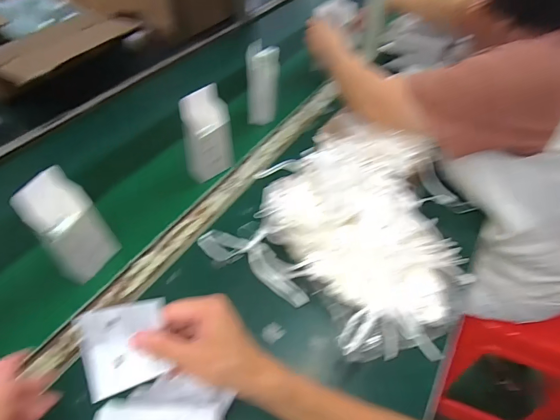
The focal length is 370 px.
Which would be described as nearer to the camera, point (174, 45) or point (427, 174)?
point (427, 174)

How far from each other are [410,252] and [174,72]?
852 millimetres

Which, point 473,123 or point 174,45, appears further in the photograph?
point 174,45

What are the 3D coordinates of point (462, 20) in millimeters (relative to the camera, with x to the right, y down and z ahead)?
(416, -431, 847)

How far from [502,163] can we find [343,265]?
0.29 metres

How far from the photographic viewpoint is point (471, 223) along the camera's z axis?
2.098 feet

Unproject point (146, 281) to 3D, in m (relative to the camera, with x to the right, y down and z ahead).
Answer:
(-0.192, 0.103, 0.538)

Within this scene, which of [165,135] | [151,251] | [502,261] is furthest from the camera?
[165,135]

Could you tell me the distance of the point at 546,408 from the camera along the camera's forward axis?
3.511 feet

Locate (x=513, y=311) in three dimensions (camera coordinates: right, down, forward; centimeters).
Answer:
(43.8, 19.1, 70.0)

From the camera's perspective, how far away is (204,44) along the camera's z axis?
3.613 ft

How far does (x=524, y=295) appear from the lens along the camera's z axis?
0.67 meters

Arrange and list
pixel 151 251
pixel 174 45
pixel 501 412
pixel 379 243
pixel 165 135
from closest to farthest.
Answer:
1. pixel 379 243
2. pixel 151 251
3. pixel 165 135
4. pixel 174 45
5. pixel 501 412

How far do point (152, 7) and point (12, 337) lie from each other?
832 mm

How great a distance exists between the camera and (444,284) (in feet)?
1.72

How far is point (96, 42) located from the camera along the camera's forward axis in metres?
0.94

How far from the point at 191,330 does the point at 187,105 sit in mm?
379

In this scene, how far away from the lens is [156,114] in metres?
0.97

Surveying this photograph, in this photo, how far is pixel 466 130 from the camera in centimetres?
57.1

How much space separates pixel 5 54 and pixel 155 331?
769 millimetres

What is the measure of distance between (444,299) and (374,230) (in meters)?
0.13

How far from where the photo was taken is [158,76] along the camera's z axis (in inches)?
40.51
